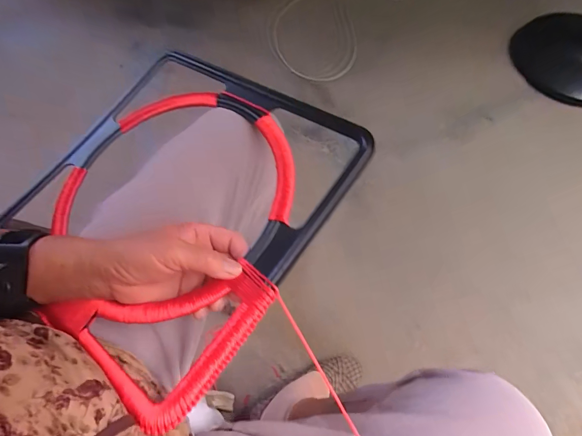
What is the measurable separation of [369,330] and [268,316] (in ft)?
0.883

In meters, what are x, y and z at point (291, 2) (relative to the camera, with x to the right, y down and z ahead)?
(0.003, -0.865, 1.417)

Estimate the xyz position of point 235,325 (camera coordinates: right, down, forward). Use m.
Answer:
(-0.046, 0.091, 0.288)

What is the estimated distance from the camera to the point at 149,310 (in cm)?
30.8

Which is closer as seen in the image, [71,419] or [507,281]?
[71,419]

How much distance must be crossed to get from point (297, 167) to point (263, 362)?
23.65 inches

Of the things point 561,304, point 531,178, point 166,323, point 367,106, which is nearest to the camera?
point 166,323

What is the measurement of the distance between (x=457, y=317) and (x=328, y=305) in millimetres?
314

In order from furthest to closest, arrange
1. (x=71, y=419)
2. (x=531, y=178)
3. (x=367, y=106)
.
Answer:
(x=367, y=106)
(x=531, y=178)
(x=71, y=419)

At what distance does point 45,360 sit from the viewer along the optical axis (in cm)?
24.2

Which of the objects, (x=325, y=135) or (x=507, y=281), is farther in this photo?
(x=325, y=135)

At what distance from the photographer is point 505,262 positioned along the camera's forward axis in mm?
836

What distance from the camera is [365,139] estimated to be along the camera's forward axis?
0.346m

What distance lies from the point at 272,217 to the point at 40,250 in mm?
202

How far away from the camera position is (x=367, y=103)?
137.2 cm

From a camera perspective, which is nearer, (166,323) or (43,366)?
(43,366)

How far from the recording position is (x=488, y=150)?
0.894 metres

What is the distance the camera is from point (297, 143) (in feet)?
3.502

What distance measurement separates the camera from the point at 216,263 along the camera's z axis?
0.297 meters

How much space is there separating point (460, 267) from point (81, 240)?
2.682 feet

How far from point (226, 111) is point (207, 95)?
36 mm

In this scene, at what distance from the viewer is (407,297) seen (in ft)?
2.859

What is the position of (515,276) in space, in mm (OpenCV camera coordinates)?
(531, 140, 822)
